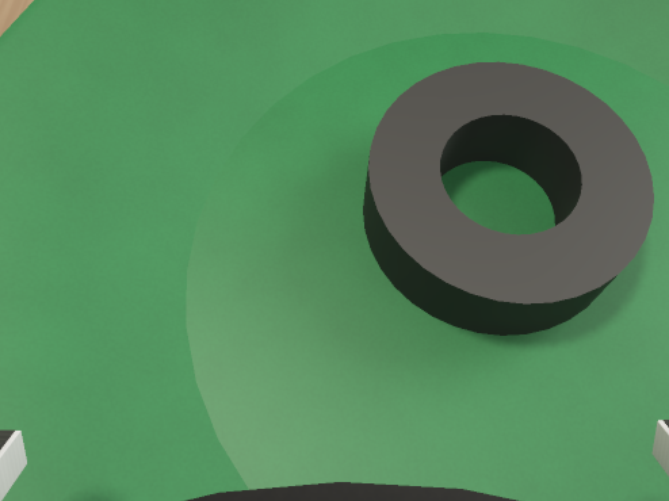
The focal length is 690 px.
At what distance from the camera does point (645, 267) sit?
16.6 cm

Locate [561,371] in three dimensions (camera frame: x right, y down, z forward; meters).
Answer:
(0.051, 0.027, 0.153)

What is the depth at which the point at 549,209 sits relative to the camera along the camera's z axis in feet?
0.57

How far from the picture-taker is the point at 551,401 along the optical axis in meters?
0.15

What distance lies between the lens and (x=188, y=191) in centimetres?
17.0

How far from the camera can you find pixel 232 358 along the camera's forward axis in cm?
15.3

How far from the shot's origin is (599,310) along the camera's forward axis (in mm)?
160

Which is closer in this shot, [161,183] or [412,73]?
[161,183]

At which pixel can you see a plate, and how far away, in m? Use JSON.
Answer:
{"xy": [241, 274], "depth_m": 0.162}

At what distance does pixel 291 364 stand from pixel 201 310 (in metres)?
0.03

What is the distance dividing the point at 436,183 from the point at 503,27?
0.239 ft

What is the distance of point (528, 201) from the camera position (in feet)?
0.57

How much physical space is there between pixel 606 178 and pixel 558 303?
0.03 m

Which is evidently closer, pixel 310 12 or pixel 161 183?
pixel 161 183

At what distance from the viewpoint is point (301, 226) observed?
16.8 cm

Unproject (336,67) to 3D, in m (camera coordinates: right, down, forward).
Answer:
(0.001, -0.051, 0.192)

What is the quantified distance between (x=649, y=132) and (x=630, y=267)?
42 mm
